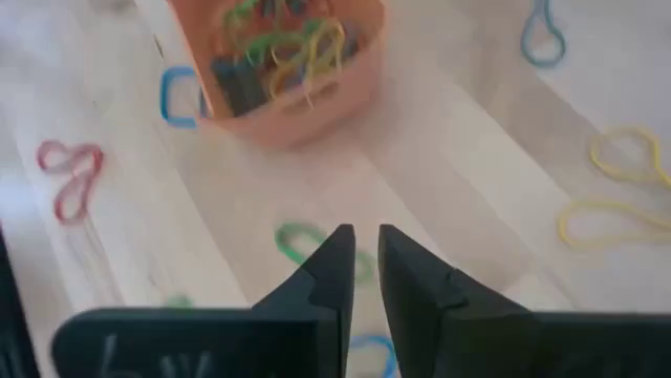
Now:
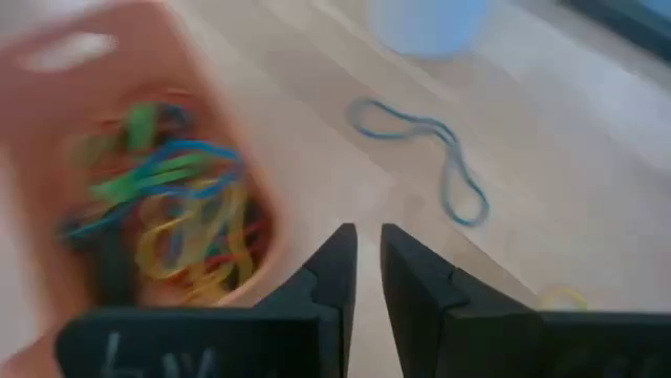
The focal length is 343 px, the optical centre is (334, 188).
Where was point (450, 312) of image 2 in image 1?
on the gripper
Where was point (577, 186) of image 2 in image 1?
out of view
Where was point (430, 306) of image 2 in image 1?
on the gripper
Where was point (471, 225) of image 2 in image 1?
[544, 65]
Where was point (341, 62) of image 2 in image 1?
out of view
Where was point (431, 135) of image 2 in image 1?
out of view
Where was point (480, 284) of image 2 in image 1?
on the gripper
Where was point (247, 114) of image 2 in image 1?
out of view
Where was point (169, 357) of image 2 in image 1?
on the gripper
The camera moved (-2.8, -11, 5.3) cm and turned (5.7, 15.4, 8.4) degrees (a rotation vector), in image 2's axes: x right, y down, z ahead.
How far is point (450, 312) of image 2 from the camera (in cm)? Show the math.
In image 1: it moves with the camera, so can't triangulate
Depth ≈ 5.9 cm
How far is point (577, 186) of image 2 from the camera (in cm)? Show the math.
In image 1: out of view, so can't triangulate
Depth ≈ 25.9 cm
